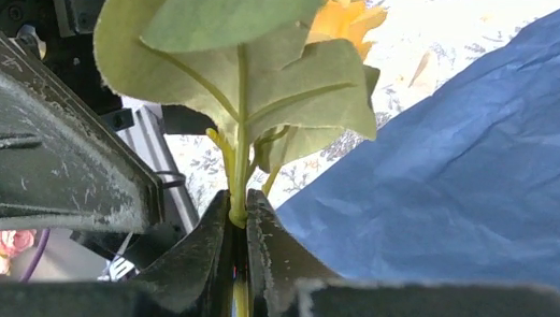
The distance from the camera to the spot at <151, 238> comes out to fifty-two centimetres.
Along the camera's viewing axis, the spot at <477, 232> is thirty-nine centimetres out.
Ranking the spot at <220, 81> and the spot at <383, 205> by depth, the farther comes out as the spot at <383, 205>.
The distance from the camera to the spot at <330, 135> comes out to fourteen centimetres.
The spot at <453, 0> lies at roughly fifty-six centimetres from the camera.
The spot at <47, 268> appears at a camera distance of sixty-five centimetres.
